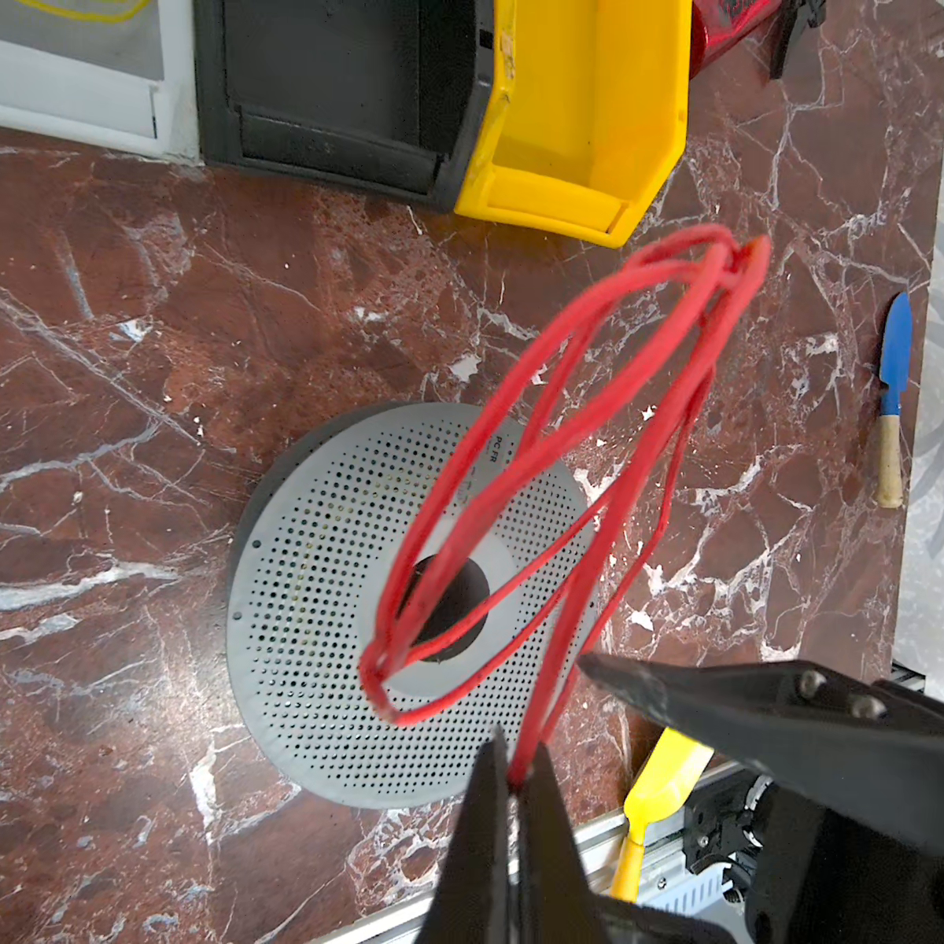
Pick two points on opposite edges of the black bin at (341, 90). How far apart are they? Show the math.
Physical size ~ 12.3 cm
Edge pixels: (199, 105), (486, 105)
Size in pixels = 486 - 199 = 287 px
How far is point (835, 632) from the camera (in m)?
0.57
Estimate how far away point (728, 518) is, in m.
0.47
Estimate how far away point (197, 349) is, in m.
0.27
